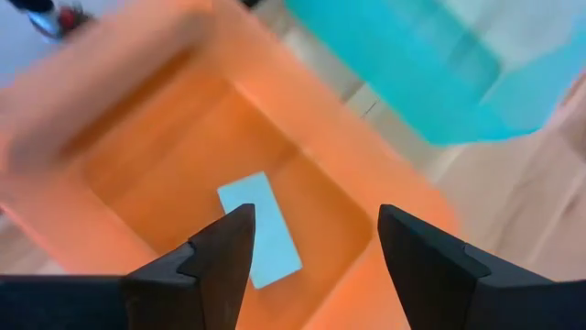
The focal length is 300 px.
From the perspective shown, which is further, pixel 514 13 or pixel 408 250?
pixel 514 13

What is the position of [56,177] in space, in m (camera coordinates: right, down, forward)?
(-0.128, 0.005, 0.157)

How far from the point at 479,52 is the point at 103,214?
0.29 meters

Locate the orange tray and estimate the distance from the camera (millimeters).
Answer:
(111, 228), 165 millimeters

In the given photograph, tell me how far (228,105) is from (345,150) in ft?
0.28

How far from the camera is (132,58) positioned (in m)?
0.16

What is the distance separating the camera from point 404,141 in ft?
0.70

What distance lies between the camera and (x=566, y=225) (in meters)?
0.22

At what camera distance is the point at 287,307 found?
0.587ft

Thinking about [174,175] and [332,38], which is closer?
[174,175]

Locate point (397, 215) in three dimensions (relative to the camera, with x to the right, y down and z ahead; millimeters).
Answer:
(32, 15, 94)

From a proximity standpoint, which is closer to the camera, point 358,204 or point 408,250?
point 408,250

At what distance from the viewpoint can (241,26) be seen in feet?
0.48

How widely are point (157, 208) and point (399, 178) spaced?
13.8cm

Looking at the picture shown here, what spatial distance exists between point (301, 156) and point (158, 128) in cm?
9.2

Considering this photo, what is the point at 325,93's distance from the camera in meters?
0.14

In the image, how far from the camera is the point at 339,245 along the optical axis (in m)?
0.19

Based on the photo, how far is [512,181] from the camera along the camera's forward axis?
0.731 feet
